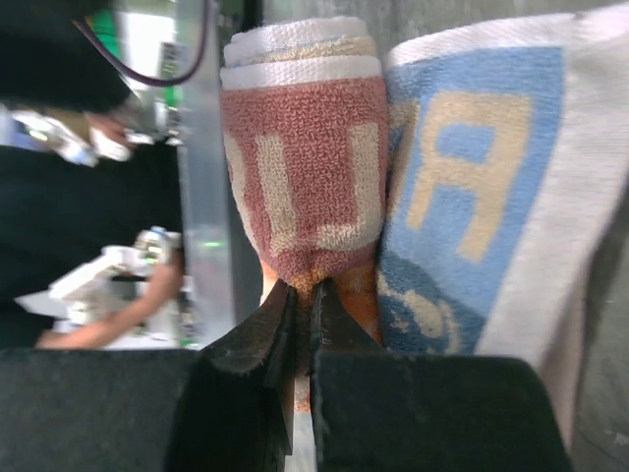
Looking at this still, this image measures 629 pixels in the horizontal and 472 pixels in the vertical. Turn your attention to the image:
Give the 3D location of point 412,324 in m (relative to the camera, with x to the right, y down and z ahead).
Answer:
(0.028, 0.028, 0.118)

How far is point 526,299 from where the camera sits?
0.086 m

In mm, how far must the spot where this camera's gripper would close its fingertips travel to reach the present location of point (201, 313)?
562

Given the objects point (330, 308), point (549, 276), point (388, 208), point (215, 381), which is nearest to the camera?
point (215, 381)

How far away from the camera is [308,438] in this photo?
6.4 cm

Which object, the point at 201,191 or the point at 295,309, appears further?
the point at 201,191

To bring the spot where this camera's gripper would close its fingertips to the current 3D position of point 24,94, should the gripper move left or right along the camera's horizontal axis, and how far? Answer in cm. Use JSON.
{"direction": "left", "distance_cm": 9.1}

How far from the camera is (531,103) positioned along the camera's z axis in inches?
3.34

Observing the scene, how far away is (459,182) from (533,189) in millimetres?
20

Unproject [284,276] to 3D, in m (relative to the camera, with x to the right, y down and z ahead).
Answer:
(-0.012, 0.014, 0.126)

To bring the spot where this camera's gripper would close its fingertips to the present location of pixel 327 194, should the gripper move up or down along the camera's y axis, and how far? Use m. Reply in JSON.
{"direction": "up", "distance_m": 0.030}

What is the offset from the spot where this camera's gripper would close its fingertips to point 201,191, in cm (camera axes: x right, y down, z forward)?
(-16.3, -7.8, 39.2)

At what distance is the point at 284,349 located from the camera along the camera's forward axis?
0.078m

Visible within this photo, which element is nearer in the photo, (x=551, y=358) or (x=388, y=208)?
(x=551, y=358)

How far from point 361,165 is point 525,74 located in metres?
0.048

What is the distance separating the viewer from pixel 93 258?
3.074ft

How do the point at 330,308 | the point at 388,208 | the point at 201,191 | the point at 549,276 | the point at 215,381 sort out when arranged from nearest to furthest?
the point at 215,381 < the point at 549,276 < the point at 330,308 < the point at 388,208 < the point at 201,191

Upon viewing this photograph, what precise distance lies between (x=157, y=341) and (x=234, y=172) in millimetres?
1057

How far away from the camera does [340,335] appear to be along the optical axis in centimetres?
8.6

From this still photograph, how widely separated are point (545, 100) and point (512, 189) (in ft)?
0.065

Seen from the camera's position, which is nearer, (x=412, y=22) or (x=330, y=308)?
(x=330, y=308)

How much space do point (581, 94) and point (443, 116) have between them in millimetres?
35

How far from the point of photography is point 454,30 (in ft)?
0.337

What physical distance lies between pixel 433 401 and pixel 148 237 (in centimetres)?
103.5

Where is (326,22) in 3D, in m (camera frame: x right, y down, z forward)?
(0.001, -0.058, 0.106)

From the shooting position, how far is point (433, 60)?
0.108 m

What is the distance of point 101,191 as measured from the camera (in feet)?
3.102
